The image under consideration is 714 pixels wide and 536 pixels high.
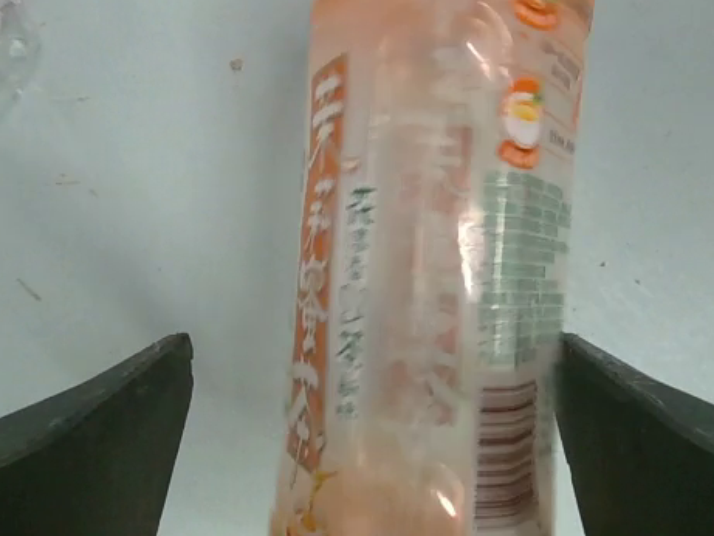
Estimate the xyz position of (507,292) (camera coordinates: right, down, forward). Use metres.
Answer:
(0.027, 0.004, 0.110)

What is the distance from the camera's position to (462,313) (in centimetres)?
10.7

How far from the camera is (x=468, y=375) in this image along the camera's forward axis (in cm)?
10.7

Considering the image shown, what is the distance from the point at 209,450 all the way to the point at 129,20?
15.1 centimetres

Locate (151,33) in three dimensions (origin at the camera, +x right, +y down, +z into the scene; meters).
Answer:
(-0.071, -0.080, 0.210)

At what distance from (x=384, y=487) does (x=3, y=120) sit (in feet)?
0.62

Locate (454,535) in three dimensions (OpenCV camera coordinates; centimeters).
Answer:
(1.7, 4.7, 10.4)

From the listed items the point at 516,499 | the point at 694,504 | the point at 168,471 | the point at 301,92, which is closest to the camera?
the point at 694,504

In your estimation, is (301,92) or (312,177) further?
(301,92)

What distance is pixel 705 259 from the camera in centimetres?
20.8

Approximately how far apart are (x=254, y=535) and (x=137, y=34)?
178 mm

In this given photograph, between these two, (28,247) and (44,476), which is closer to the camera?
(44,476)

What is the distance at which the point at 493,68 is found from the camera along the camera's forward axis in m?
0.11

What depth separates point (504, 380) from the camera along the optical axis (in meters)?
0.11

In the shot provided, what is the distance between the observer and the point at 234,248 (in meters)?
0.21

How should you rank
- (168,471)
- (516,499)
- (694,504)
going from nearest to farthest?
(694,504) < (516,499) < (168,471)

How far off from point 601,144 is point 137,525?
0.597ft

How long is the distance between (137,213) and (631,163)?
0.17 m

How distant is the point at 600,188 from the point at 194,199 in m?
0.14

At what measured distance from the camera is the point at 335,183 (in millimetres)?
115

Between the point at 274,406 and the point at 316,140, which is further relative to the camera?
the point at 274,406

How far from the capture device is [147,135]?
0.691 feet

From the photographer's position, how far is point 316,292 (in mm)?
116
